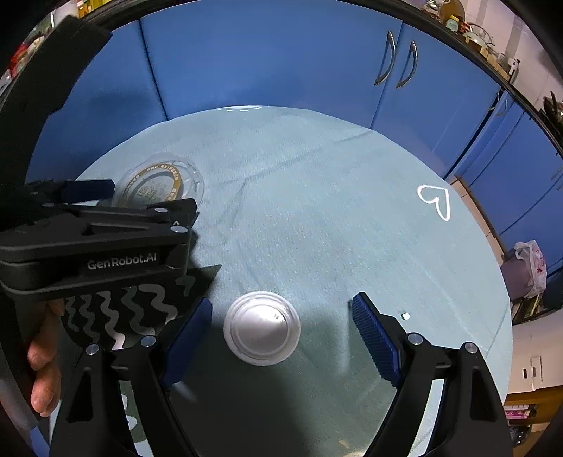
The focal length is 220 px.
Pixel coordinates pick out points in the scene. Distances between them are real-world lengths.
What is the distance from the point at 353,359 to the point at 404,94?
18.16 inches

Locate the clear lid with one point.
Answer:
(162, 186)

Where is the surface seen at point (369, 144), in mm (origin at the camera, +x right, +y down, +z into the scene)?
(88, -94, 188)

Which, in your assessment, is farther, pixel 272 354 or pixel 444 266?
pixel 444 266

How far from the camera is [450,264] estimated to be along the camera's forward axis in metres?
0.132

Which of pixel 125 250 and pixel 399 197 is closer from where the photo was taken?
pixel 125 250

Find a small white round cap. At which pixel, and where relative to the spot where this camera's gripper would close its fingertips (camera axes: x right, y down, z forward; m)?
(262, 329), offset (-0.011, 0.011, -0.022)

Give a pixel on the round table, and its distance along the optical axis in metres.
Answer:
(317, 211), 0.147 metres

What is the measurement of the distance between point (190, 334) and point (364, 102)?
16.09 inches

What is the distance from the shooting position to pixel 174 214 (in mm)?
101

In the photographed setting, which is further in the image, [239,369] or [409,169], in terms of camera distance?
[409,169]

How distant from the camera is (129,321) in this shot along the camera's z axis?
10.7 centimetres

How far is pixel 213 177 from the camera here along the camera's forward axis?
158 millimetres

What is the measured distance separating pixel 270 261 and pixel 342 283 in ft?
0.149

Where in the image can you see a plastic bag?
(528,264)

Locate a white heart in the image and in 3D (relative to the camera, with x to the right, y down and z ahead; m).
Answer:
(436,200), at (0.144, -0.035, 0.161)

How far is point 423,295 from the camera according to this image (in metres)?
0.121

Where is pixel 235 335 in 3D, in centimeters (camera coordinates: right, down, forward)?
(-2.4, 5.1, 10.4)

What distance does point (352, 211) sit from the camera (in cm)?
14.8

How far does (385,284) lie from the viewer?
0.124 metres

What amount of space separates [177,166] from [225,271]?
0.345 ft

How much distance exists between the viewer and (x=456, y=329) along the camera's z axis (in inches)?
4.26
